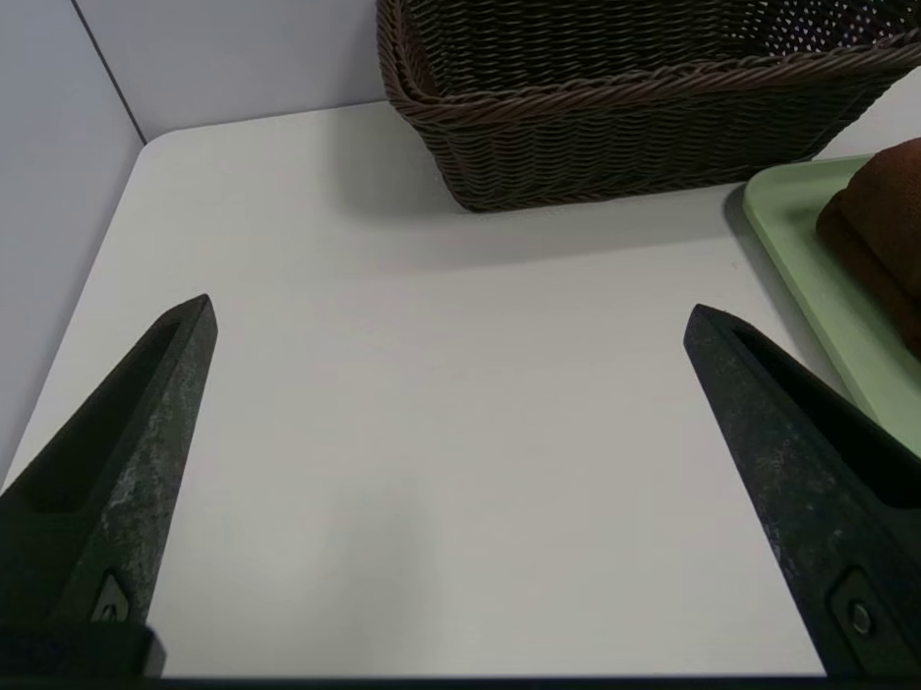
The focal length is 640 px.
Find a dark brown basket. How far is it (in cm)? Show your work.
Pixel: (586, 91)
Endpoints: (388, 96), (878, 96)
Span in pixels = 878 − 388 = 490 px
Real span ≈ 26.3 cm
Depth = focal length × real span / span in pixels = 640 × 26.3 / 490 = 34.4 cm
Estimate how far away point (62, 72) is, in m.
0.436
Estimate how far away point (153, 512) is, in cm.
8.7
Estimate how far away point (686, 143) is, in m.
0.366
